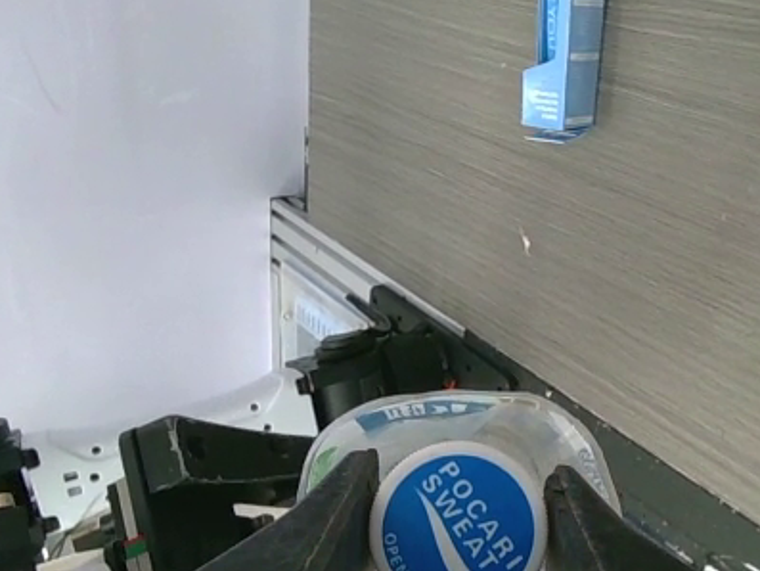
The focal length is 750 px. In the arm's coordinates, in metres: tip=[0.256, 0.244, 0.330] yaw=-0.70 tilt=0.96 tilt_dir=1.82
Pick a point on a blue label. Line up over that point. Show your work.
Blue label: at (458, 533)
Spot straight below the gripper: (537, 439)
Error right in the image: about 0.022 m, ignoring height (the point only appears left of the landing spot because of the viewpoint)
Error up in the image: about 0.004 m
Image right, in the arm's axes = (cos(yaw), sin(yaw)) = (cos(-0.70), sin(-0.70)) = (0.765, -0.644)
Image up, in the arm's axes = (-sin(yaw), cos(yaw)) = (0.644, 0.765)
Move = error right * image right + error up * image up = 0.022 * (0.765, -0.644) + 0.004 * (0.644, 0.765) = (0.019, -0.011) m
New position = tip + move = (0.256, 0.244) + (0.019, -0.011) = (0.275, 0.233) m
Length of the move = sqrt(0.019^2 + (-0.011)^2) = 0.022 m
Lined up to begin with (within 0.02 m)? 0.022 >= 0.02, so no
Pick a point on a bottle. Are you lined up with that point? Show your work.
Bottle: at (466, 456)
Spot straight below the gripper: (537, 439)
Error right in the image: about 0.018 m, ignoring height (the point only appears left of the landing spot because of the viewpoint)
Error up in the image: about 0.015 m, ignoring height (the point only appears below the landing spot because of the viewpoint)
Image right, in the arm's axes = (cos(yaw), sin(yaw)) = (cos(-0.70), sin(-0.70)) = (0.765, -0.644)
Image up, in the arm's axes = (-sin(yaw), cos(yaw)) = (0.644, 0.765)
Move = error right * image right + error up * image up = 0.018 * (0.765, -0.644) + 0.015 * (0.644, 0.765) = (0.023, 0.000) m
New position = tip + move = (0.256, 0.244) + (0.023, 0.000) = (0.279, 0.244) m
Length of the move = sqrt(0.023^2 + 0.000^2) = 0.023 m
Lined up (within 0.02 m)? 0.023 >= 0.02, so no
